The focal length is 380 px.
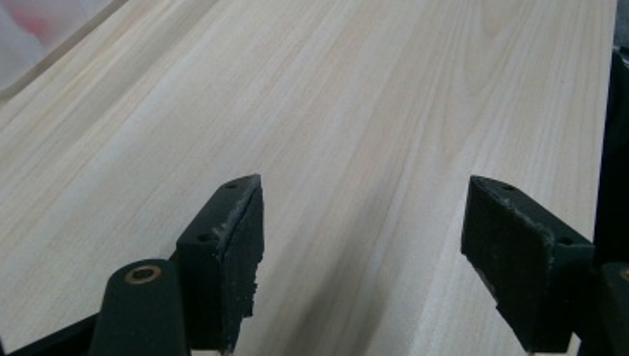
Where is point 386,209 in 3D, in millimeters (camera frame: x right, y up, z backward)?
(28, -12, -144)

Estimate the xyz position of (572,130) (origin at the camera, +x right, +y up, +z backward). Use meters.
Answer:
(0.124, 0.023, -0.173)

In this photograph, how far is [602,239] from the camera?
230mm

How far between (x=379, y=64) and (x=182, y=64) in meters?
0.086

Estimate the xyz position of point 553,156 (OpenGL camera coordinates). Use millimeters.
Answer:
(109, 10, -165)

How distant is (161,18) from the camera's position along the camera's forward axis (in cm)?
16.6

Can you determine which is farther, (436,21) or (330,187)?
(436,21)

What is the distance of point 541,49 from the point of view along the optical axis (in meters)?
0.193

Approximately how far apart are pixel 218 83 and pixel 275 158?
4.1 centimetres

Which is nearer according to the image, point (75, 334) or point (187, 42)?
point (75, 334)

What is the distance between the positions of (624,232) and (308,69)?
8.73 inches

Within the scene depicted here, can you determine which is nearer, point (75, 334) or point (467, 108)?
point (75, 334)

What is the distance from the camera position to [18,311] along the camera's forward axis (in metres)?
0.114

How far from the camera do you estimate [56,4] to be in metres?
0.132

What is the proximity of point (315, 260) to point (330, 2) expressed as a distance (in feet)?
0.417

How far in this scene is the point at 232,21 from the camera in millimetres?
171

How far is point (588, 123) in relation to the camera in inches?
6.93

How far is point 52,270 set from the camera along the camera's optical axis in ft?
0.394

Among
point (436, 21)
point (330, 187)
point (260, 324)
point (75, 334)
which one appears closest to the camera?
point (75, 334)

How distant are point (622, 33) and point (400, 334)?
1.536m

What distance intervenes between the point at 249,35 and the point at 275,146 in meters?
0.057

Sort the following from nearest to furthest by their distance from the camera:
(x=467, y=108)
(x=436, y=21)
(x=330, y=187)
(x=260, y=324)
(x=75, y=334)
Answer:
(x=75, y=334) < (x=260, y=324) < (x=330, y=187) < (x=467, y=108) < (x=436, y=21)

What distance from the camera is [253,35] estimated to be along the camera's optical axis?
0.169 m
